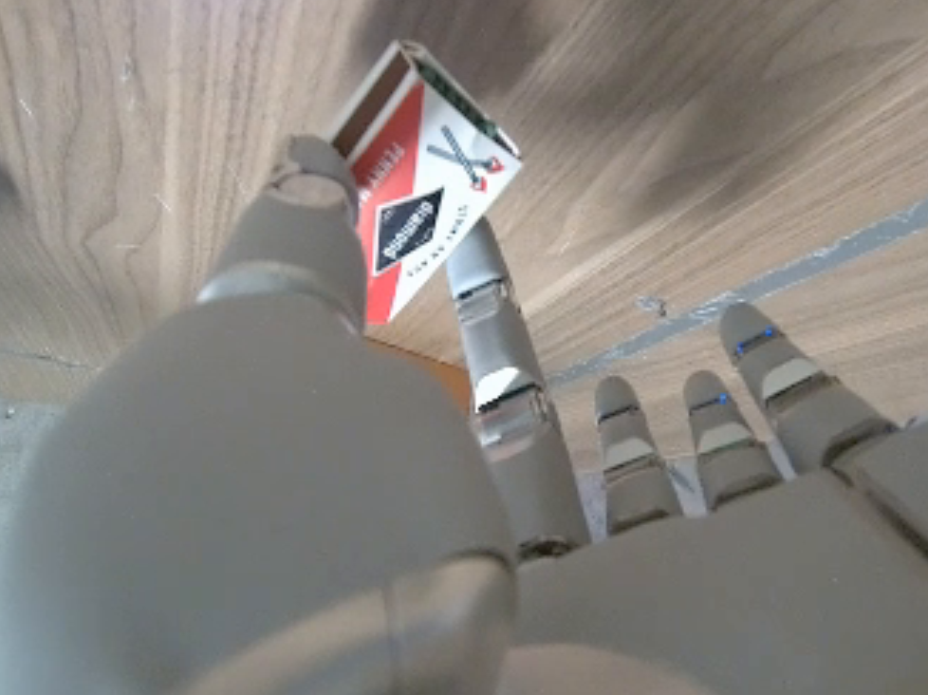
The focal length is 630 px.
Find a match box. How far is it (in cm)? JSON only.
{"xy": [414, 189], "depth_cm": 13.2}
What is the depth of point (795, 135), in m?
0.206
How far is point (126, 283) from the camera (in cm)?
36.4
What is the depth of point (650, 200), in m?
0.247
